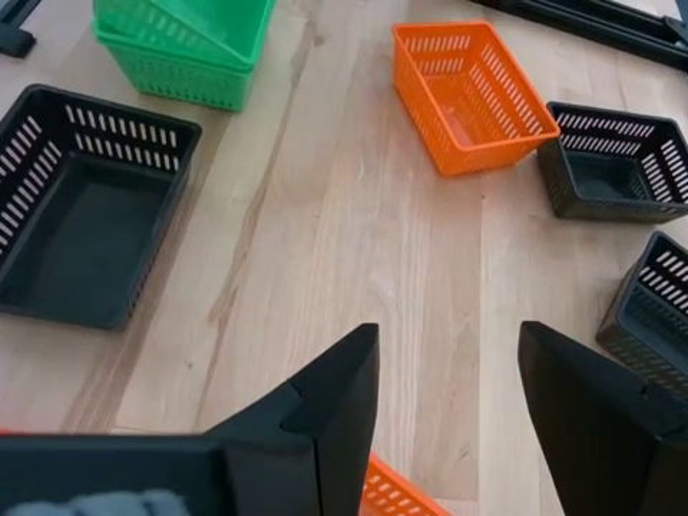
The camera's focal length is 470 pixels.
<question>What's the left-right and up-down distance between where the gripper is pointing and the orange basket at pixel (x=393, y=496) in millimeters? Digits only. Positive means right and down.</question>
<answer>(-16, +164)</answer>
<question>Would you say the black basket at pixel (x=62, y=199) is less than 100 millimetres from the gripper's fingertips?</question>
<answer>No.</answer>
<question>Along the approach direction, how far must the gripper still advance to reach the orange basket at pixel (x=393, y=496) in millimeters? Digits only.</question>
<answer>106</answer>
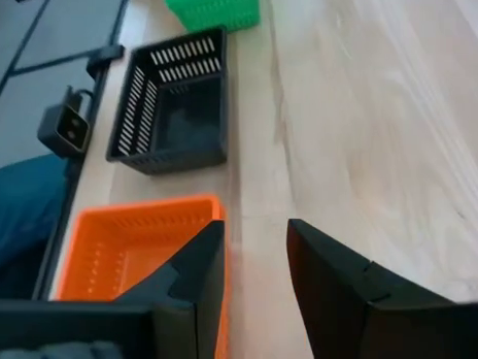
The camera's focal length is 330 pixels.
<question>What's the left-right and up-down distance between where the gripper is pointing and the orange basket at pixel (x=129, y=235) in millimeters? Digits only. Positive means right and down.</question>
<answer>(-88, +86)</answer>
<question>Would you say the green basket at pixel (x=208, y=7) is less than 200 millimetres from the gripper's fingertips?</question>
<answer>No.</answer>
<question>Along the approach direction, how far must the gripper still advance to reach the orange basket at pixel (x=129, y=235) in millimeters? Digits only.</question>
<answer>143</answer>
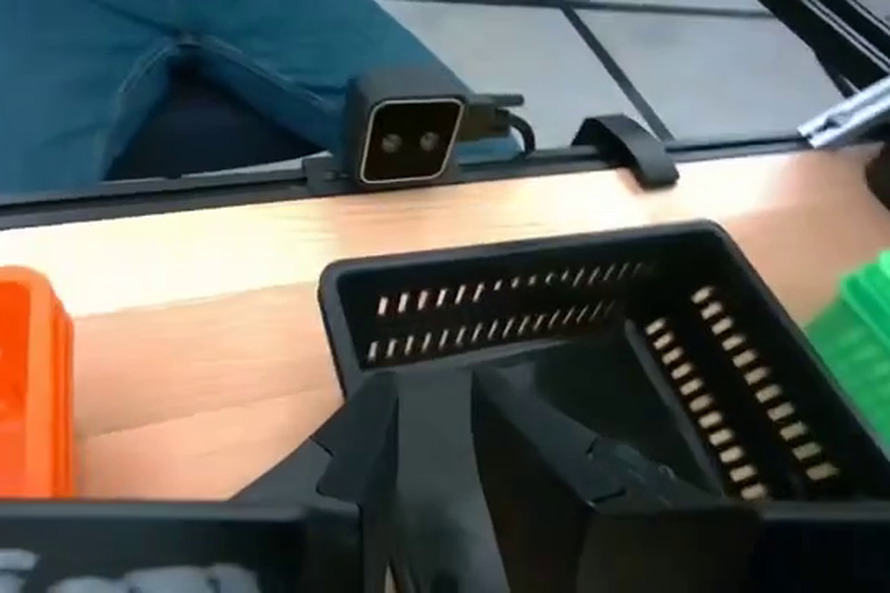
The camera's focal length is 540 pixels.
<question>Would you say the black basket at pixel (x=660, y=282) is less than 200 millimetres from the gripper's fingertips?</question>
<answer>Yes.</answer>
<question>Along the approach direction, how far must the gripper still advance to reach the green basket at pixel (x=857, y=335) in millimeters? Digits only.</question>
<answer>87</answer>
